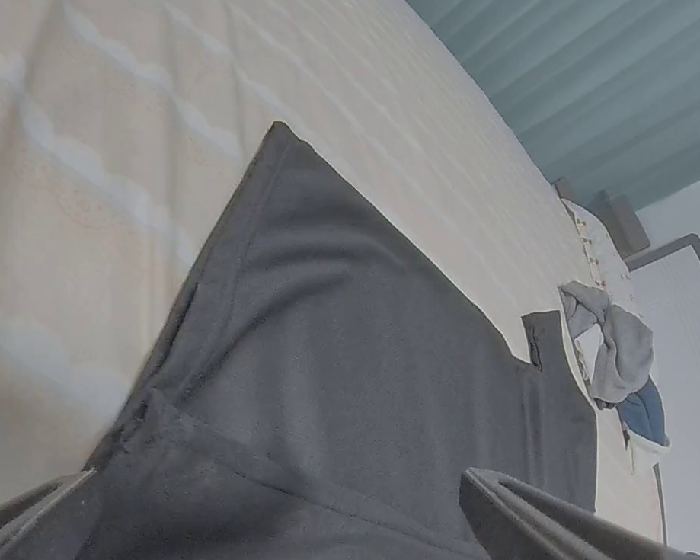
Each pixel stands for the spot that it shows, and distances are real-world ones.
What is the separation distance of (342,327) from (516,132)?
5.676 feet

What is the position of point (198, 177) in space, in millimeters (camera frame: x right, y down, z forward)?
(-76, -53, 188)

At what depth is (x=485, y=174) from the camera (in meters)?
0.637

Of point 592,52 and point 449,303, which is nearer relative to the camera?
point 449,303

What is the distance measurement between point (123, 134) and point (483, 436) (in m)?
0.314

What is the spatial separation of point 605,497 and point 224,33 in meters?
0.812

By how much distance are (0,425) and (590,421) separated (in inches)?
24.90

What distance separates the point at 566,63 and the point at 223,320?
1754 mm

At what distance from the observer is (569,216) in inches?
55.95

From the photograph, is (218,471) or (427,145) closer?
(218,471)

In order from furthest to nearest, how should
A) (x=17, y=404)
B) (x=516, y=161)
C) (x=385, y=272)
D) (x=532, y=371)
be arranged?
(x=516, y=161)
(x=532, y=371)
(x=385, y=272)
(x=17, y=404)

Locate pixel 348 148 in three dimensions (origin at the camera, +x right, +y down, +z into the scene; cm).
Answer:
(0.1, -10.8, 31.9)

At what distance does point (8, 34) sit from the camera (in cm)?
12.8

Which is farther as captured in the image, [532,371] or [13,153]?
[532,371]

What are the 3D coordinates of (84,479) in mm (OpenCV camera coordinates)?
(-65, 51, 77)

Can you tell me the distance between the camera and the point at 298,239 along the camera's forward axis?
21.4 centimetres

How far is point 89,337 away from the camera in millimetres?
119

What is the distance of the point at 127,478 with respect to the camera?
0.346 ft

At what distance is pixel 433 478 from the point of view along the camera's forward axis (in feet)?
0.749

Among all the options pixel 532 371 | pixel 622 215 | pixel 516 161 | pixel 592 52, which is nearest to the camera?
pixel 532 371

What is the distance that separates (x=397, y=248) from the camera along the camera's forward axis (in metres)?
0.290

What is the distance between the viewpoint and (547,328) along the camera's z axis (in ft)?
1.639

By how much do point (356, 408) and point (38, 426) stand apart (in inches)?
5.80
